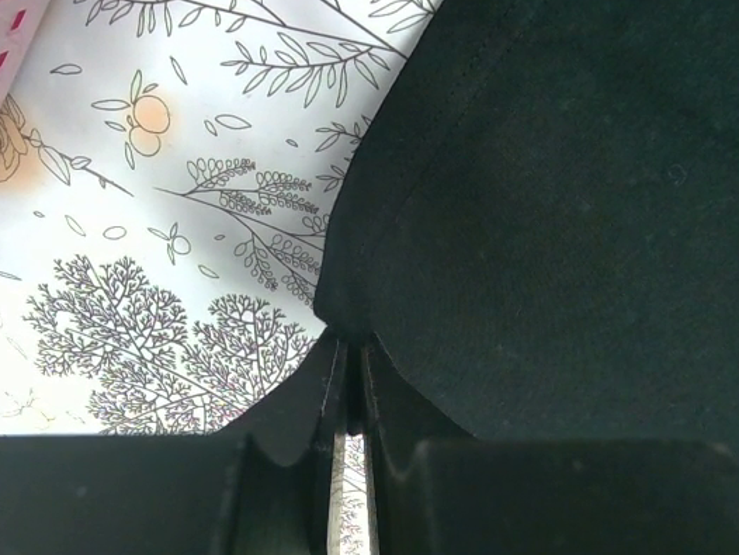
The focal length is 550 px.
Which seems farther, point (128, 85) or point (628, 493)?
point (128, 85)

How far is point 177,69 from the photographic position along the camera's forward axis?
0.449 ft

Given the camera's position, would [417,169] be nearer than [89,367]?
Yes

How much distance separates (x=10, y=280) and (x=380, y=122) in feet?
0.410

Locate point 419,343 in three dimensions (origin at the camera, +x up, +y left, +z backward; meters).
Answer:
(-0.019, -0.014, -0.159)

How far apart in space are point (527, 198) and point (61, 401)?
0.165m

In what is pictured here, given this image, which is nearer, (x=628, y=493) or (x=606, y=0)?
(x=628, y=493)

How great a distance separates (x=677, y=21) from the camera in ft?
0.404

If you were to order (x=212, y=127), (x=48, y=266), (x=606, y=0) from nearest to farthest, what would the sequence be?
(x=606, y=0) < (x=212, y=127) < (x=48, y=266)

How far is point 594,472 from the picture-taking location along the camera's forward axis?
0.033 m

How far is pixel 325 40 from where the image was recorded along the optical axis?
13.1cm

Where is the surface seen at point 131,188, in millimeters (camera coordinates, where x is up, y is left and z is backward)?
(25, 66, -151)

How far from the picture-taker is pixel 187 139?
144 millimetres

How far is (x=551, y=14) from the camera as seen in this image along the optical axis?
123 mm

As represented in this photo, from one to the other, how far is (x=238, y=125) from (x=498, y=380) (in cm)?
10.2

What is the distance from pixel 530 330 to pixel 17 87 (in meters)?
0.154

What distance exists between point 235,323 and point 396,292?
51mm

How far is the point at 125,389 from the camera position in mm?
181

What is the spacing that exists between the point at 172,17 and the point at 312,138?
4.4 cm

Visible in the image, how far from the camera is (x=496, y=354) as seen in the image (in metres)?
0.159

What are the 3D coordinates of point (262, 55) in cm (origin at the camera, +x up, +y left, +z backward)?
(5.4, 2.6, -13.4)

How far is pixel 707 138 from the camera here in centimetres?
13.3

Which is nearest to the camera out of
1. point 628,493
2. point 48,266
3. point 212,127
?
point 628,493
